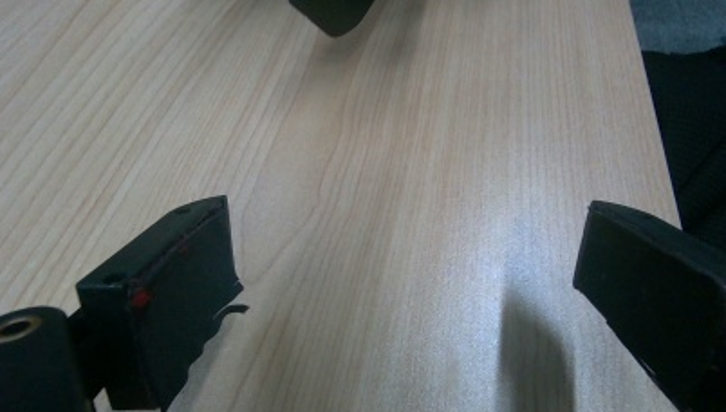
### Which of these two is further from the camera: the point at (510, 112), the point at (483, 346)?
The point at (510, 112).

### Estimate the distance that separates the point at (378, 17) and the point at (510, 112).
~7.8cm.

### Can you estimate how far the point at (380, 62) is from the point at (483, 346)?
~11.7cm.

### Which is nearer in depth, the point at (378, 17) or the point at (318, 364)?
The point at (318, 364).

